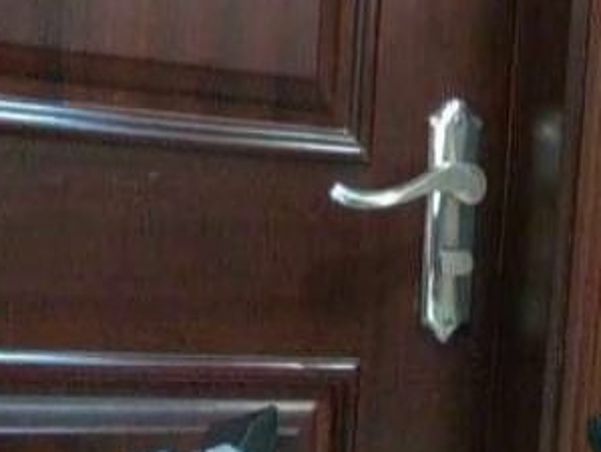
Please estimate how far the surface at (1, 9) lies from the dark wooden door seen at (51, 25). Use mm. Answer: 33
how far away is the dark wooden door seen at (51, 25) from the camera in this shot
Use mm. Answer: 496
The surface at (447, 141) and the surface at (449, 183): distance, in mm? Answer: 30
